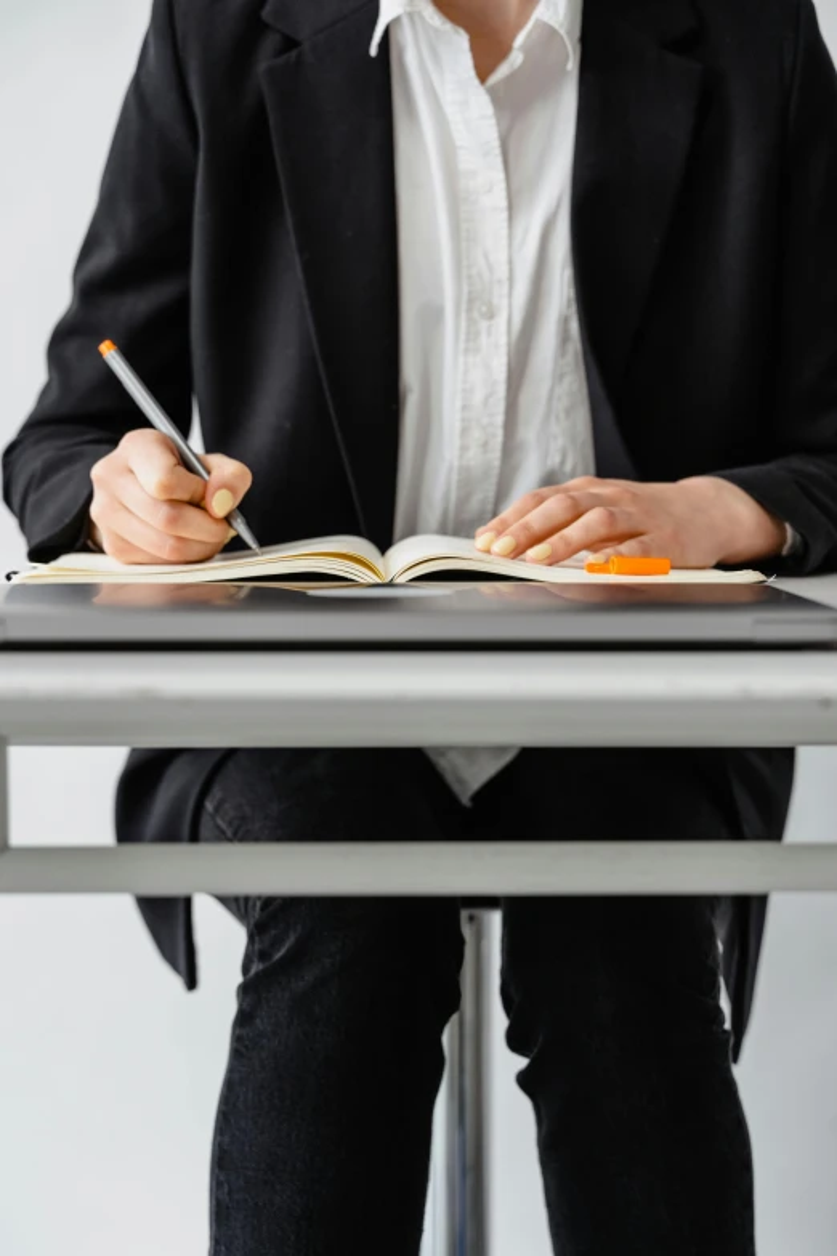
the open book real-world length: 11.2 in
distance from camera to the open book: 33.3 in
